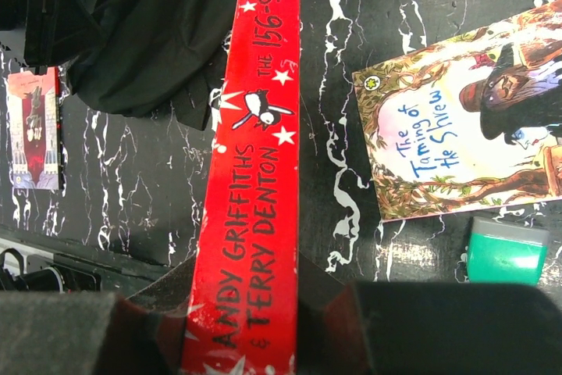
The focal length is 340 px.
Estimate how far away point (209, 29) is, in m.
0.34
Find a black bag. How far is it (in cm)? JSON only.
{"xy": [165, 34], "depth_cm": 35.1}
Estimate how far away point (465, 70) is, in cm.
24.7
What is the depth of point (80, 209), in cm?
51.6
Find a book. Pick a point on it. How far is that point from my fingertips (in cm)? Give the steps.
Where the fingertips would meet: at (234, 231), depth ≈ 14.9 cm
Book: at (471, 103), depth ≈ 24.8 cm
Ahead = object depth − fingertip depth = 24.8 − 14.9 = 9.9 cm
Right of the fingertips ≈ 17.0 cm
Down from the fingertips ≈ -8.2 cm
Straight-line distance = √(ahead² + right² + down²) = √(9.9² + 17.0² + (-8.2)²) = 21.3 cm
